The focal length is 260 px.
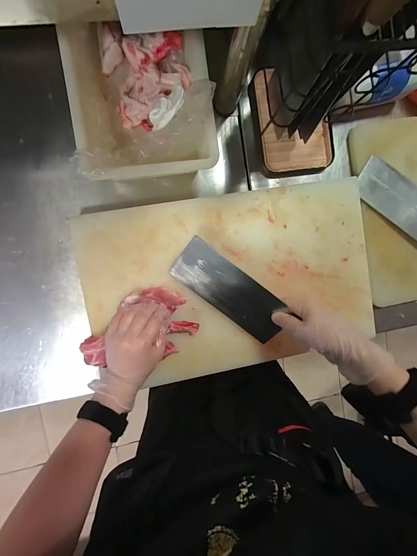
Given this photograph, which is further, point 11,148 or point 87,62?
point 11,148

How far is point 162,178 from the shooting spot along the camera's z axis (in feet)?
1.53

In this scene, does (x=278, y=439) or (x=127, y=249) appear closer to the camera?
(x=278, y=439)

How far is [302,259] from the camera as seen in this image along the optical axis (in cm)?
45.8

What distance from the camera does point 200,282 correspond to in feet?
1.38

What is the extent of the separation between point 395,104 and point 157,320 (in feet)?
1.95

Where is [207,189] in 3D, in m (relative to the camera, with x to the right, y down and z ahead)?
(-0.003, -0.159, 0.465)

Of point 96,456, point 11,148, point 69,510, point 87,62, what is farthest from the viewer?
point 11,148

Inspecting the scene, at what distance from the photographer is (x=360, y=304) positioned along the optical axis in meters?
0.47

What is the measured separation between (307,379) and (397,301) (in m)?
0.92

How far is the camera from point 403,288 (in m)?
0.52

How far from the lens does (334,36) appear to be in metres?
0.26

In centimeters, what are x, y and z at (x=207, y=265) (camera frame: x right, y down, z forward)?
(-0.1, -2.0, 40.6)

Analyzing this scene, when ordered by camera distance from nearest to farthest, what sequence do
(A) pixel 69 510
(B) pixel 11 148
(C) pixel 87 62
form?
(A) pixel 69 510 < (C) pixel 87 62 < (B) pixel 11 148

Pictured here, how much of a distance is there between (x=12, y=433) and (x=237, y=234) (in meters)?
1.43

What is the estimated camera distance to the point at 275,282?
45.3 cm

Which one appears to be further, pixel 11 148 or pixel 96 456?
pixel 11 148

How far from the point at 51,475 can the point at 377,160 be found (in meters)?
0.69

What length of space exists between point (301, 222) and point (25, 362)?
536 millimetres

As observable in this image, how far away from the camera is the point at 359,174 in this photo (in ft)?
1.59

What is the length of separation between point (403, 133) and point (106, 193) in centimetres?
54.9

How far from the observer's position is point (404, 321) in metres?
0.53

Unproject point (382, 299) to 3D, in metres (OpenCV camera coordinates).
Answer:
(0.342, 0.042, 0.510)
